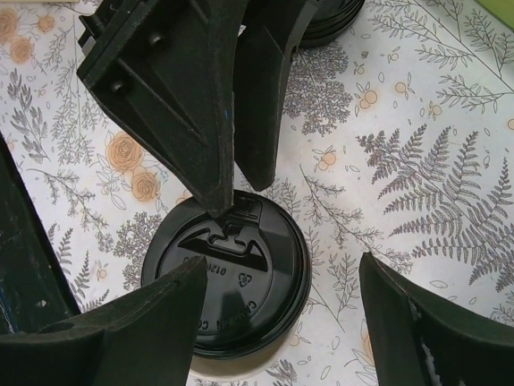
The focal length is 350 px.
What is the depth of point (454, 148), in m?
0.269
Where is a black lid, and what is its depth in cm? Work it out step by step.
Pixel: (255, 250)
Edge pixels: (180, 204), (280, 334)
Size in the image = √((280 - 180)² + (334 - 204)²) = 164 px
Real size ≈ 8.7 cm
Distance = focal length × real size / size in the image = 350 × 8.7 / 164 = 18.6 cm
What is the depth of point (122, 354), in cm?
7.4
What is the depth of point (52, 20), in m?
0.363
